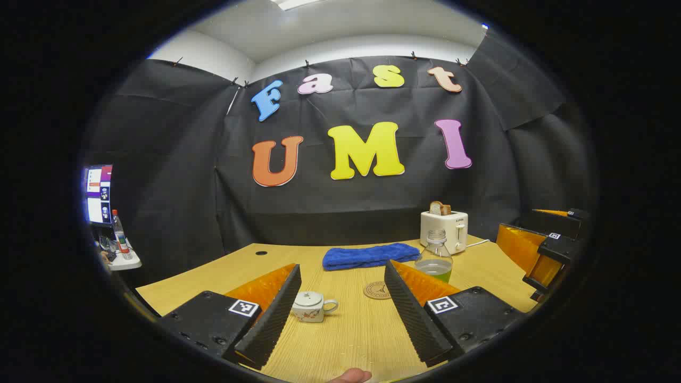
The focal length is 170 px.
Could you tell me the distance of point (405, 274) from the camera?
0.381ft

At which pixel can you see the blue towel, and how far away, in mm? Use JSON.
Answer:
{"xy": [370, 255], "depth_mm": 518}

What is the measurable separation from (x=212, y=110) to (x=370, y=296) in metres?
1.362

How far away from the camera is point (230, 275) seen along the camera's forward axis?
391mm

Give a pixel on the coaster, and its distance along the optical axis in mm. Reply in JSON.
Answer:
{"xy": [378, 290], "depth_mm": 333}

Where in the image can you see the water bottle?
(434, 259)

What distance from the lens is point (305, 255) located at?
64.3 cm

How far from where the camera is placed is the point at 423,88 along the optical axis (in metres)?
0.695

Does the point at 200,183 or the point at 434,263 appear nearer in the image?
the point at 434,263

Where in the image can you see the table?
(340,330)

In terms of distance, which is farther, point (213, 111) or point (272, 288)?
point (213, 111)

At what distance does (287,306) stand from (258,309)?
0.115 ft

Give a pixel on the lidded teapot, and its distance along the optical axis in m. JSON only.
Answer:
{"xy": [310, 306], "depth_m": 0.220}

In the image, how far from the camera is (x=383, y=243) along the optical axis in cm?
70.9

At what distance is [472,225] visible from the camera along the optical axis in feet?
2.073

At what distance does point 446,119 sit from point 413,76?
1.321 feet

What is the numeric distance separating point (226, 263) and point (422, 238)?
77.7cm

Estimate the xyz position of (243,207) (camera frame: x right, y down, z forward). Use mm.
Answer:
(-524, 77, 820)

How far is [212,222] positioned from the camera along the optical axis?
0.760 metres

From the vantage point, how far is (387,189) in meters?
0.721

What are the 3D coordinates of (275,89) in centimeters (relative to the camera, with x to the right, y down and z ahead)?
(-43.7, -82.2, 88.3)

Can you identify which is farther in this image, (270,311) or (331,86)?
(331,86)
